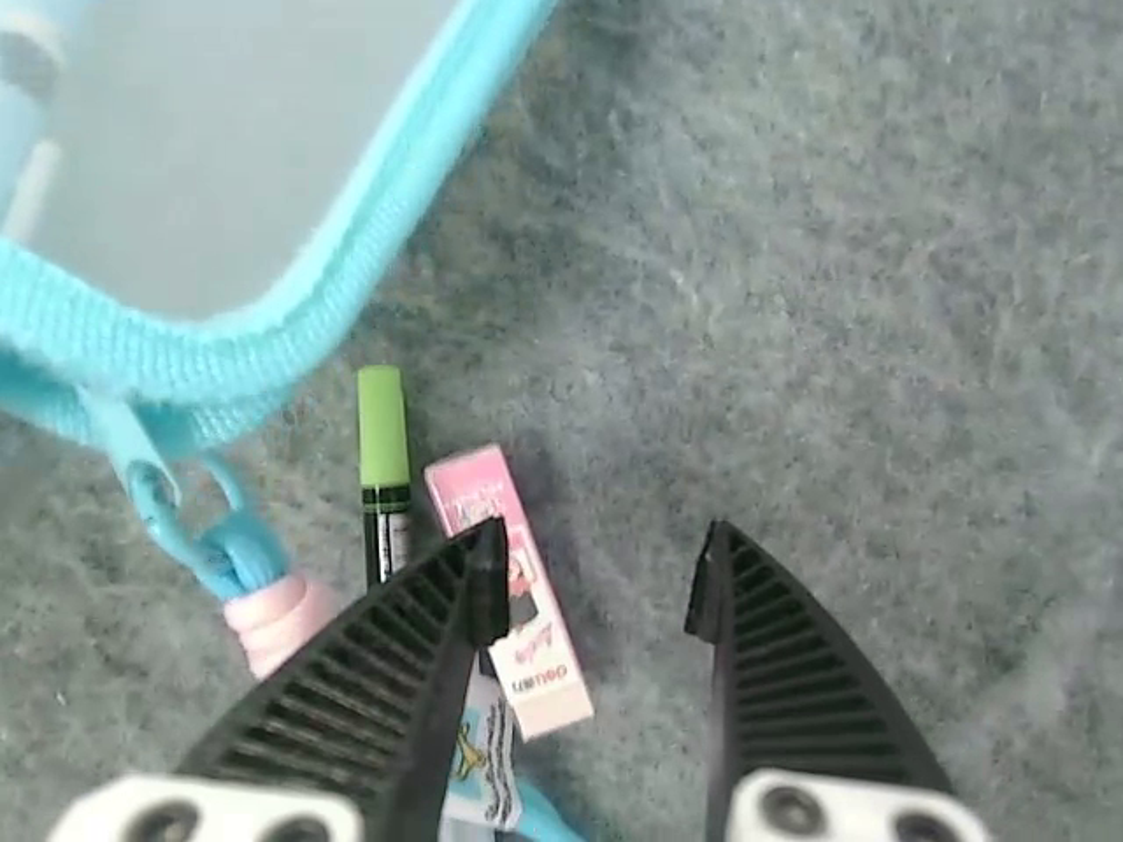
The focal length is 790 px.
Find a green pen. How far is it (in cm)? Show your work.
Pixel: (383, 451)
Endpoints: (360, 476), (409, 474)
Span in the image = √((409 − 360)² + (476 − 474)²) = 49 px
True span ≈ 1.0 cm
Depth = focal length × true span ÷ span in the image = 790 × 1.0 ÷ 49 = 16.1 cm
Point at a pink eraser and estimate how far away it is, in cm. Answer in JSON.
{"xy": [469, 483], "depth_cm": 16.0}
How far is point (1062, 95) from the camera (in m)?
0.186
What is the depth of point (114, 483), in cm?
17.1
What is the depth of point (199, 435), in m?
0.111
